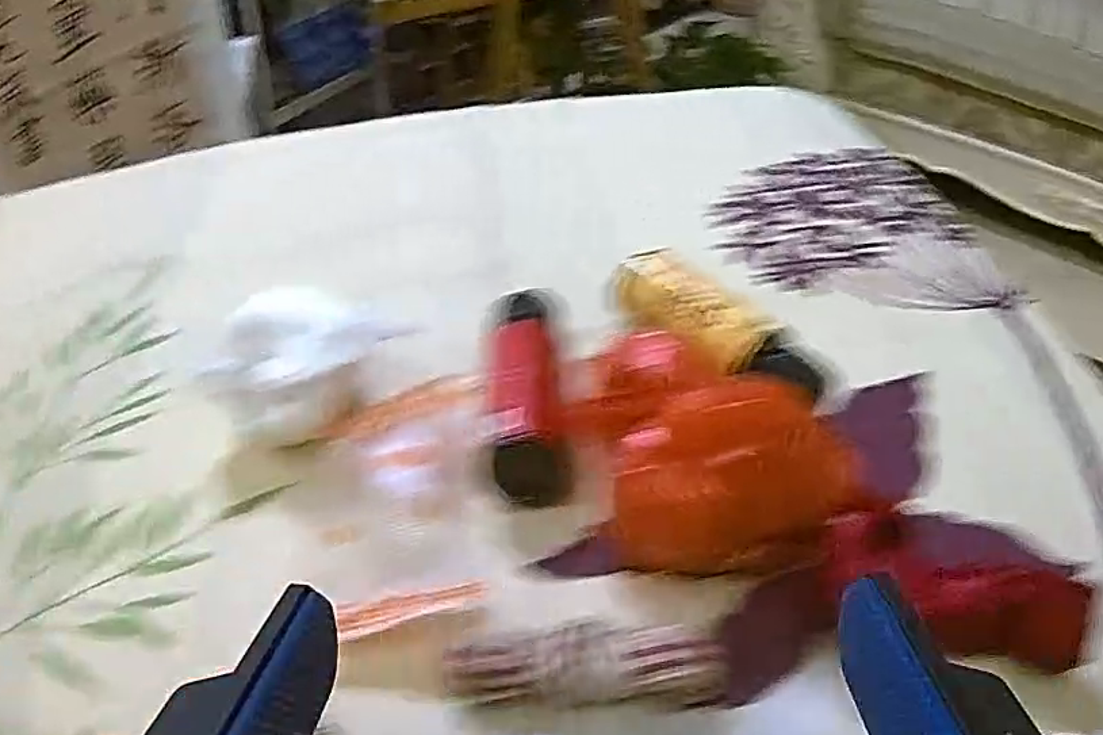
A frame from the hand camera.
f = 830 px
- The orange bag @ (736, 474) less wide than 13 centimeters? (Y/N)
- Y
